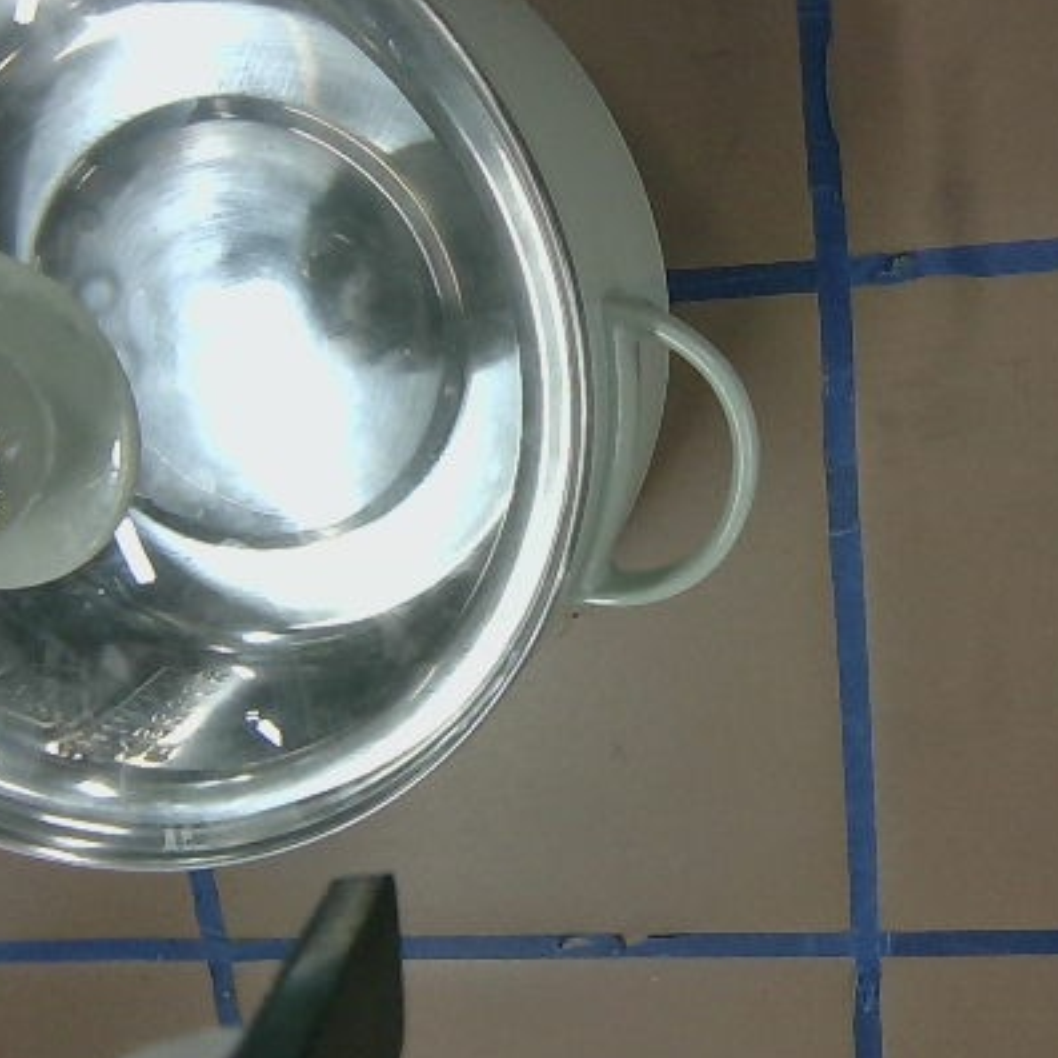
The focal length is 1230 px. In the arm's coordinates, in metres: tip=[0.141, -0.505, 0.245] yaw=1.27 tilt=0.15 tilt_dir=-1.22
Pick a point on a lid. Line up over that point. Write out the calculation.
Lid: pixel (115, 62)
Going straight down, the gripper lands at: (803, 491)
Offset right in the image ≈ -0.176 m
Offset up in the image ≈ 0.130 m
Image right, in the arm's axes = (cos(yaw), sin(yaw)) = (cos(1.27), sin(1.27)) = (0.296, 0.955)
Image up, in the arm's axes = (-sin(yaw), cos(yaw)) = (-0.955, 0.296)
Move = offset right × image right + offset up × image up = -0.176 × (0.296, 0.955) + 0.130 × (-0.955, 0.296) = (-0.176, -0.130) m
New position = tip + move = (0.141, -0.505) + (-0.176, -0.130) = (-0.035, -0.635) m
Length of the move = √((-0.176)² + (-0.130)²) = 0.219 m
Lined up before moving (within 0.02 m)? 0.219 ≥ 0.02, so no
